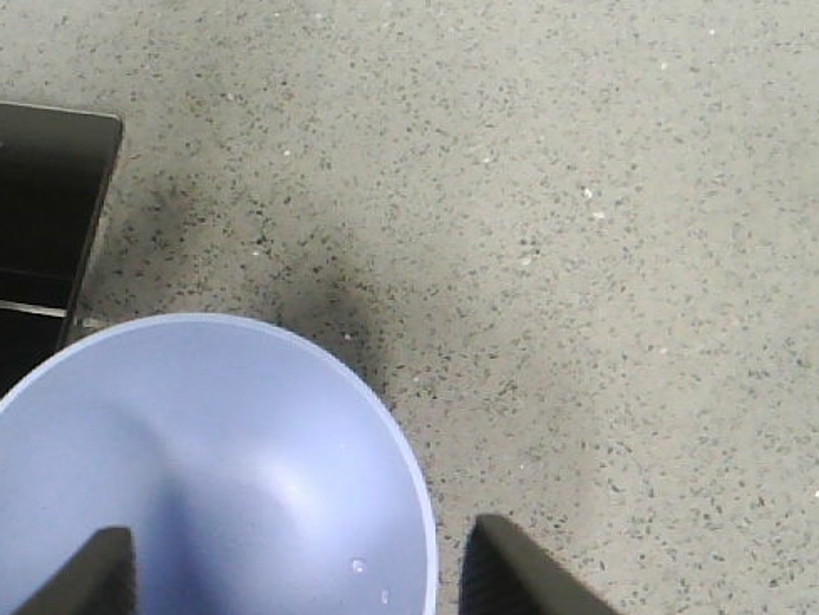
How far are the tips of the gripper jaws from the lighter blue bowl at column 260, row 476? Tell me briefly.
About 187 mm.
